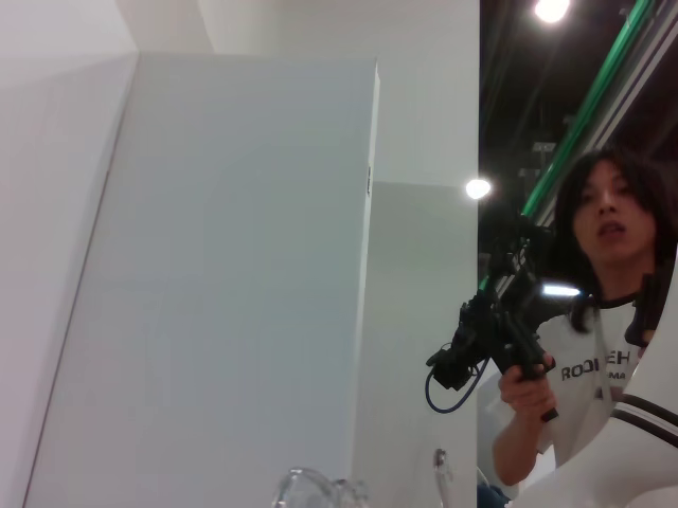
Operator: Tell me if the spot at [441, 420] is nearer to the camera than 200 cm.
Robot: yep
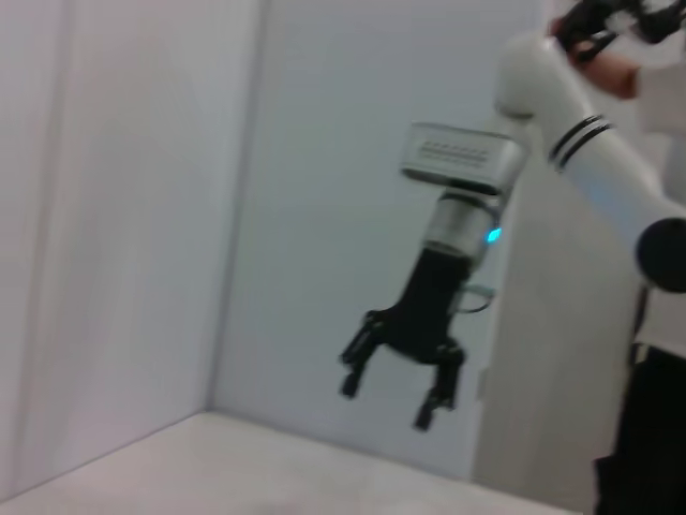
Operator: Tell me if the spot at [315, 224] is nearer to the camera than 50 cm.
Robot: nope
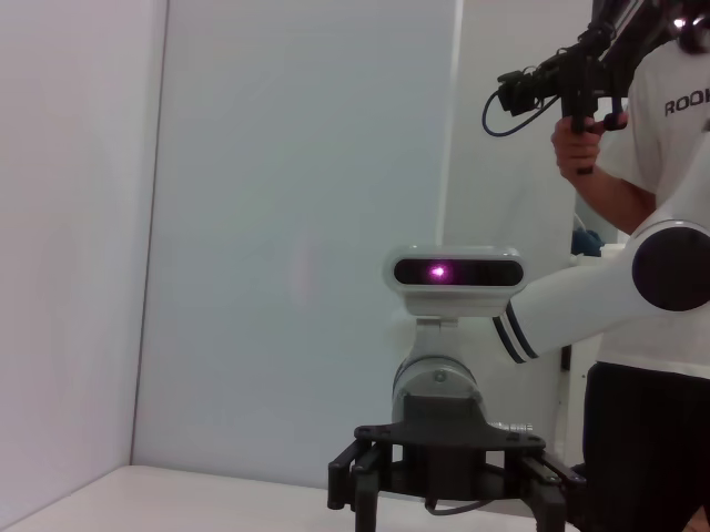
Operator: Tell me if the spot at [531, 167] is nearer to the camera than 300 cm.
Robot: yep
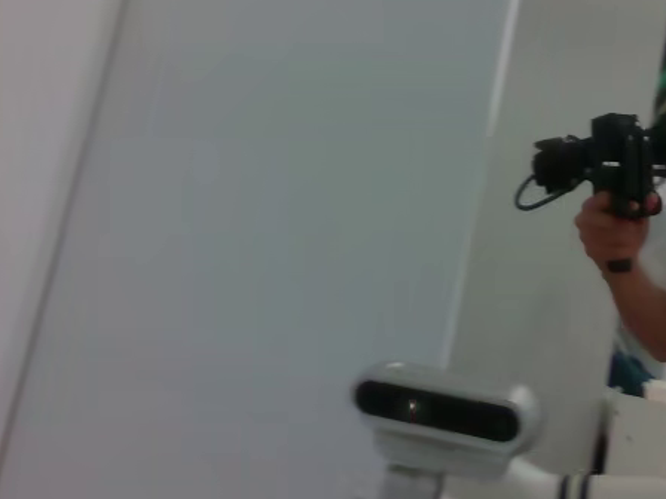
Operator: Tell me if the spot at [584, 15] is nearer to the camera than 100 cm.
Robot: nope
